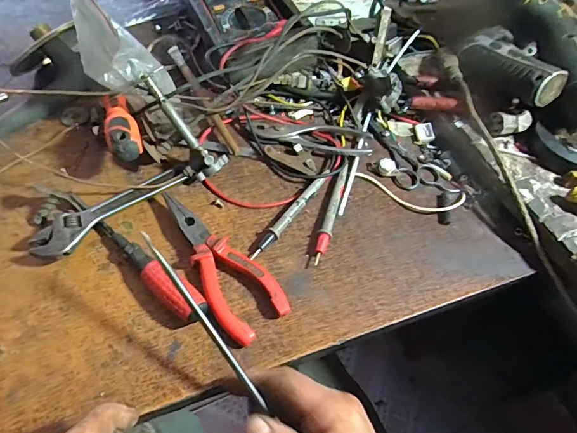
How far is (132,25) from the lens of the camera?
0.522 meters

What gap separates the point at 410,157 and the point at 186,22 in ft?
1.128

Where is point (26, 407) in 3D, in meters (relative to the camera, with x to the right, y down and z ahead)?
(-0.173, 0.126, 0.264)

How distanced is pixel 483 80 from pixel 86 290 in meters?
0.464

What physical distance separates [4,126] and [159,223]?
0.173 metres

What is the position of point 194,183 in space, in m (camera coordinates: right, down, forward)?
(-0.090, -0.031, 0.382)

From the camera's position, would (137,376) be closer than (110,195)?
Yes

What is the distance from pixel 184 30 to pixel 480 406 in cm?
110.2

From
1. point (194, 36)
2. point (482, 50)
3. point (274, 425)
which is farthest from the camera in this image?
point (194, 36)

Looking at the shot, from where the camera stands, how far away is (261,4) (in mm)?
486

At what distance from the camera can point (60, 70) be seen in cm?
42.6

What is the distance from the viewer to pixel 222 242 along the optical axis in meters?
0.331

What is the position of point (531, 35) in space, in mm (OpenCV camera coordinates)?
(295, -220, 488)

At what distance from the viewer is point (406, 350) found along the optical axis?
1.105m

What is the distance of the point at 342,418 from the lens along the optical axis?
0.240 metres

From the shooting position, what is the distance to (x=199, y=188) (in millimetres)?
381

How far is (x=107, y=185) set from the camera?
0.370m

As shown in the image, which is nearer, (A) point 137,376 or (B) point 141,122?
(A) point 137,376

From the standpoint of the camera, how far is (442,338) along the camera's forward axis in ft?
3.414

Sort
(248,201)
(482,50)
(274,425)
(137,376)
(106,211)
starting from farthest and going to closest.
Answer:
(482,50)
(248,201)
(106,211)
(137,376)
(274,425)

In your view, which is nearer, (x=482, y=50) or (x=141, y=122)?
(x=141, y=122)

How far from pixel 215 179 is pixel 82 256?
0.134 meters

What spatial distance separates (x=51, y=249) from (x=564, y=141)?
49.4 cm
